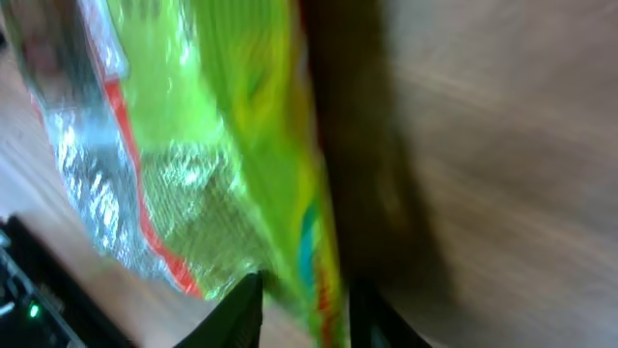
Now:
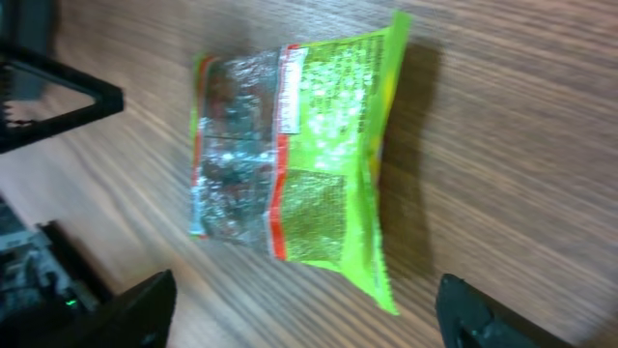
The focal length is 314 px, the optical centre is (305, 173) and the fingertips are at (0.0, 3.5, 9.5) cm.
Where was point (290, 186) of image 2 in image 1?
[149, 181]
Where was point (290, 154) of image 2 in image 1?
[131, 114]
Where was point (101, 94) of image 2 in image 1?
out of view
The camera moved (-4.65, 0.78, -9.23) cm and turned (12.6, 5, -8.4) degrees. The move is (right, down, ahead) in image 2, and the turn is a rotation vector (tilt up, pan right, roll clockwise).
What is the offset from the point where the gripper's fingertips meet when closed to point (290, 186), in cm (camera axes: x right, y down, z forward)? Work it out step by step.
Match in image 1: (149, 181)
Lens distortion: small
Corrected for the turn = (149, 181) rotated by (-12.6, -5, 8.4) degrees = (104, 226)
Parallax in x = 104 − 290 = -186 px
Pixels from centre = 104 − 305 = -201 px
Depth = (focal length × move right − pixels from centre × move ahead) / parallax = (314 × (-4.65) − (-201) × (-9.23)) / (-186) = (-1460.1 − 1855.23) / (-186) = -3315.33 / (-186) = 17.8 cm
Right of the camera = (x − centre x) × depth / focal length = (290 − 305) × 17.8 / 314 = -0.9 cm
Down from the camera = (y − centre y) × depth / focal length = (186 − 173) × 17.8 / 314 = 0.7 cm
From the fingertips = (right, down, depth) − fingertips = (-0.9, 0.7, 17.8) − (0.0, 3.5, 9.5) = (-0.9, -2.8, 8.3) cm
Between the fingers? no
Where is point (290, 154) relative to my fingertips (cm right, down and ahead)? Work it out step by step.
Match in image 1: (131, 114)
Lens distortion: small
Corrected for the turn = (131, 114) rotated by (-12.6, -5, 8.4) degrees = (104, 155)
Parallax in x = 104 − 290 = -186 px
Pixels from centre = 104 − 305 = -201 px
Depth = (focal length × move right − pixels from centre × move ahead) / parallax = (314 × (-4.65) − (-201) × (-9.23)) / (-186) = (-1460.1 − 1855.23) / (-186) = -3315.33 / (-186) = 17.8 cm
Right of the camera = (x − centre x) × depth / focal length = (290 − 305) × 17.8 / 314 = -0.9 cm
Down from the camera = (y − centre y) × depth / focal length = (154 − 173) × 17.8 / 314 = -1.1 cm
From the fingertips = (right, down, depth) − fingertips = (-0.9, -1.1, 17.8) − (0.0, 3.5, 9.5) = (-0.9, -4.6, 8.3) cm
Between the fingers? no
